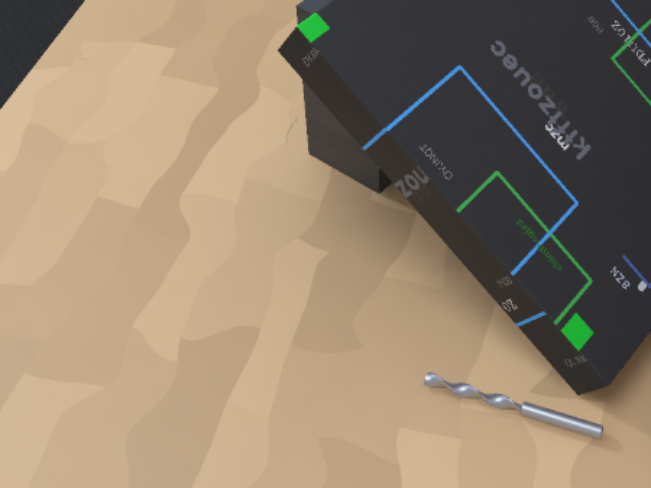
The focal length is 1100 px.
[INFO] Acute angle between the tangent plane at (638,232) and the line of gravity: 56 degrees
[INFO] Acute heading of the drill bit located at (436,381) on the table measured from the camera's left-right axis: 23 degrees
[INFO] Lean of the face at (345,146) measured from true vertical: 0 degrees
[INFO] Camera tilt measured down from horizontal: 49 degrees
